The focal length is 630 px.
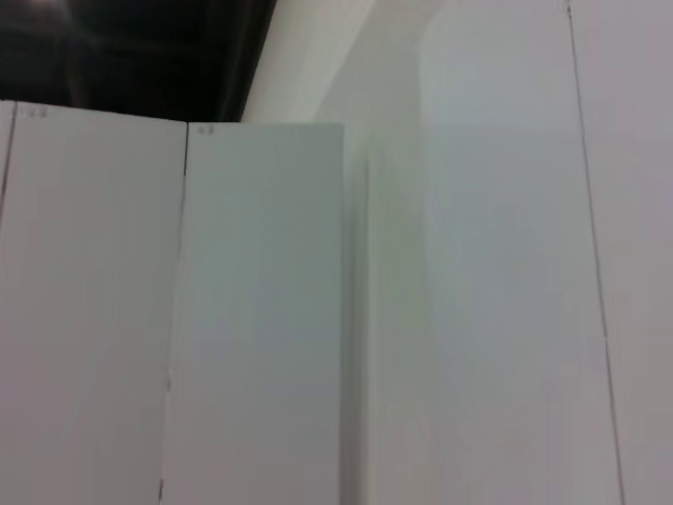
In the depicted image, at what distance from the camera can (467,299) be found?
2.821ft

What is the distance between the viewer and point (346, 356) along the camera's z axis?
54.11 inches

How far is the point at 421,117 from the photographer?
106.9 centimetres

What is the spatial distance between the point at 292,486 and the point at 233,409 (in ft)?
0.623

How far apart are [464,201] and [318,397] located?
584mm

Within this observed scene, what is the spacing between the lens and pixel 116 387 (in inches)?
50.79

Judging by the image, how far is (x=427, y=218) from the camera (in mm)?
1010

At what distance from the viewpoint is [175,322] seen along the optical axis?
131.9cm

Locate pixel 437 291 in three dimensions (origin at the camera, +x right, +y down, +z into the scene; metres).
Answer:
(0.142, 0.056, 0.954)

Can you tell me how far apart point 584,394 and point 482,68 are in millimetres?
462

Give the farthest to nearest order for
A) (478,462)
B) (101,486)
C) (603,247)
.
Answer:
(101,486)
(478,462)
(603,247)

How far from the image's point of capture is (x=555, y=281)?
68.0cm

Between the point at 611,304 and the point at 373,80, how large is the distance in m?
0.862

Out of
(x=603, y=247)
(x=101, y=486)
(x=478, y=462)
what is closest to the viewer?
(x=603, y=247)

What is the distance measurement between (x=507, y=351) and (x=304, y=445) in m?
0.640

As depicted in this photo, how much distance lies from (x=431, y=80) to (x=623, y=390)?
62.1 centimetres

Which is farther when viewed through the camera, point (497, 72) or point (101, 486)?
point (101, 486)

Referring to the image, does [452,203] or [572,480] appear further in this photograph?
[452,203]

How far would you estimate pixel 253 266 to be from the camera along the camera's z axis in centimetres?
135.1

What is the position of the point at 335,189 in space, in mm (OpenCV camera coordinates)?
(-17, -142, 1399)

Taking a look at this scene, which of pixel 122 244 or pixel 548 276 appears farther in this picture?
pixel 122 244

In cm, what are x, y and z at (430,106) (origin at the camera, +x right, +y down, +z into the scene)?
(14.1, -23.9, 103.3)

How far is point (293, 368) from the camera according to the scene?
1.305m
